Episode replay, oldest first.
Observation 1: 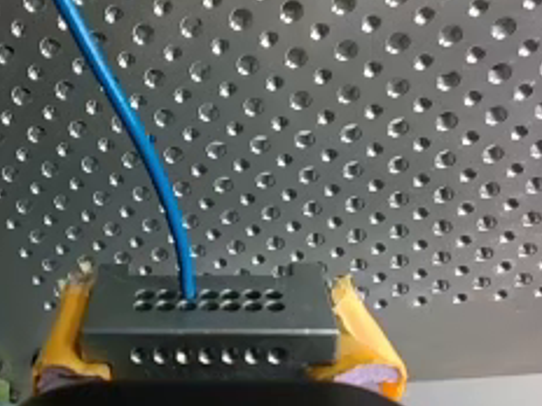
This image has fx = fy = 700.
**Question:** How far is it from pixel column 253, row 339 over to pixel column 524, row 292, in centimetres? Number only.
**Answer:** 30.0

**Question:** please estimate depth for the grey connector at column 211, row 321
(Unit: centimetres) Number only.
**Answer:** 11.3

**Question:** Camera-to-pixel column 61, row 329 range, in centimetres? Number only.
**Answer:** 11.7

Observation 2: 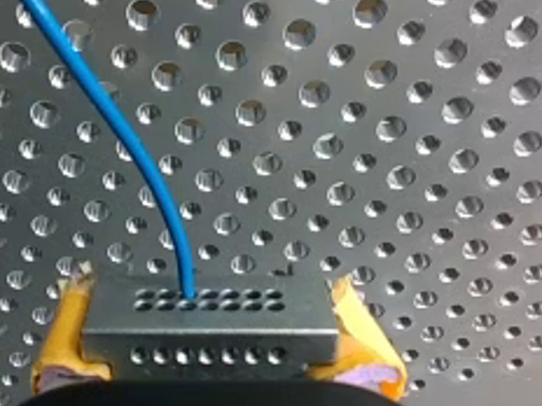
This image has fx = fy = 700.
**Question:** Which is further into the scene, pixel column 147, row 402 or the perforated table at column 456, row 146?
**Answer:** perforated table at column 456, row 146

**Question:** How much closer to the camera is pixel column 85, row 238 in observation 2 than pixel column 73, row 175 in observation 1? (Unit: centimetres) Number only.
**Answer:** 8.2

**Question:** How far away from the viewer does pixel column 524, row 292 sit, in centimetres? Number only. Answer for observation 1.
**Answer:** 38.0

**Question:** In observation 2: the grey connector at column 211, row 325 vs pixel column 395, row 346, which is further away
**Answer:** pixel column 395, row 346

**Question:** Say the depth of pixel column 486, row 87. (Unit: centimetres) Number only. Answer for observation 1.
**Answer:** 30.4

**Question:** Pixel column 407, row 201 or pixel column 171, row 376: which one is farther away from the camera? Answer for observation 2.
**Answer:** pixel column 407, row 201

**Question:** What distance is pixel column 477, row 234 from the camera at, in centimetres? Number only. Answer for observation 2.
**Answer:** 25.8

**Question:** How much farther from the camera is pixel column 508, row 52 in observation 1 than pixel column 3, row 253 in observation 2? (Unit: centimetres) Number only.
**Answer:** 5.3

